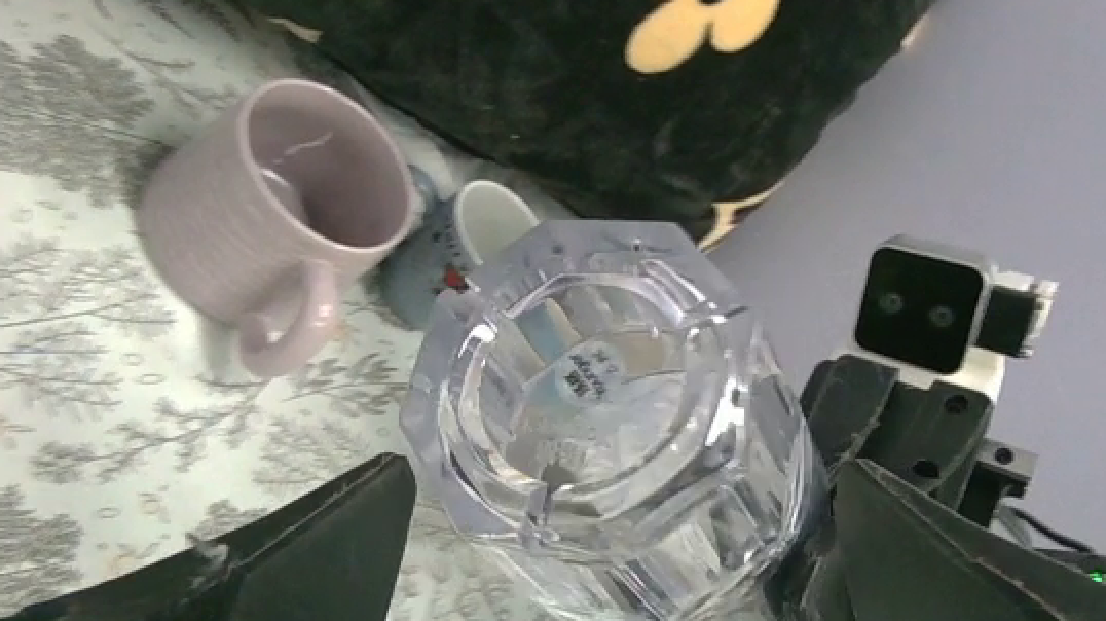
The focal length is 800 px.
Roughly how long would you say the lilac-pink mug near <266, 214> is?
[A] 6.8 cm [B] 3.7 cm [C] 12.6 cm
[C]
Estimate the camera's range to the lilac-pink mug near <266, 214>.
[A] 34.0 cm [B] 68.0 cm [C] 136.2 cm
[A]
